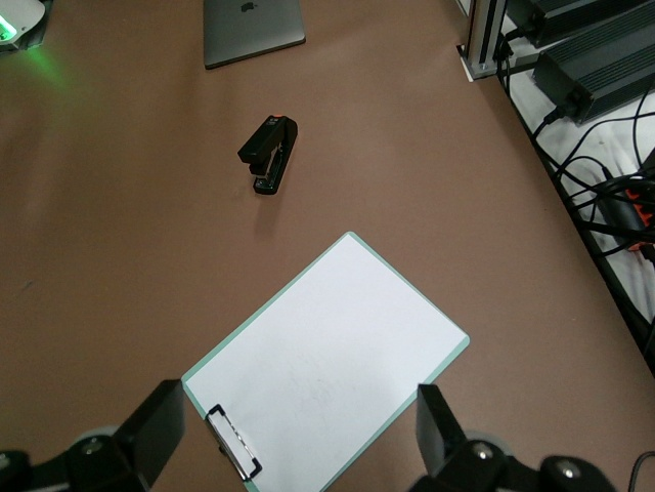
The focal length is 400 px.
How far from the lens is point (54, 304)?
0.608 meters

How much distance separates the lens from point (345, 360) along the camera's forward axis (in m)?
0.493

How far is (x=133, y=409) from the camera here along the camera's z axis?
1.686 ft

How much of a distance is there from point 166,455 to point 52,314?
1.955ft

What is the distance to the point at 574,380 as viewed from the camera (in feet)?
1.452

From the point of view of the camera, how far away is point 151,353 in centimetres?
54.5

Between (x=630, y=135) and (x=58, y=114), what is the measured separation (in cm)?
104.1

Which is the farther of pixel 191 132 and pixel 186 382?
pixel 191 132

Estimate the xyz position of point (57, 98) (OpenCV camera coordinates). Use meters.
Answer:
(-0.585, -0.320, 0.843)

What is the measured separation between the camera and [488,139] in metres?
0.606

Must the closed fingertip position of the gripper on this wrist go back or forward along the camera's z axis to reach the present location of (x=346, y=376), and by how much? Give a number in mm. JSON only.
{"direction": "forward", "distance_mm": 320}

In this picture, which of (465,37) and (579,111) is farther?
(465,37)

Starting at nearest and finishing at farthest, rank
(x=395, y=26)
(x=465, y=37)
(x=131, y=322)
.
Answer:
(x=131, y=322) < (x=465, y=37) < (x=395, y=26)

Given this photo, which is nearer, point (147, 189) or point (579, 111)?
point (579, 111)

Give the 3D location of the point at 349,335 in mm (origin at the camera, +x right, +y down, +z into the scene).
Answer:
(25, 112, 506)

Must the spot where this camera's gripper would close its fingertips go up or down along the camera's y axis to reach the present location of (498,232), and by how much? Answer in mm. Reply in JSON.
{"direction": "up", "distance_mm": 81}

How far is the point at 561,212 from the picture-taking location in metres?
0.533

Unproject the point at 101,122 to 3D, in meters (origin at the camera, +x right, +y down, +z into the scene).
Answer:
(-0.455, -0.250, 0.782)

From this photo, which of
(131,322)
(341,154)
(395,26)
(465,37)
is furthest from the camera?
(395,26)

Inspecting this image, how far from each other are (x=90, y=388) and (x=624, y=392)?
660 mm

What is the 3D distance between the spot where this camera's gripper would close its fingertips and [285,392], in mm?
348

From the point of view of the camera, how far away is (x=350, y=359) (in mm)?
493

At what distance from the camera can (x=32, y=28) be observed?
0.973 m

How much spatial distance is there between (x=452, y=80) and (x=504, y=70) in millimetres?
86

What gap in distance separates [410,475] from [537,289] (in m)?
0.269

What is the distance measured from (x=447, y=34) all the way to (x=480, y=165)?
0.993 ft

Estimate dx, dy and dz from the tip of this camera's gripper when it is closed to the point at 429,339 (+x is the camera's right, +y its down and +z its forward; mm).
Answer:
(133, 53, 324)
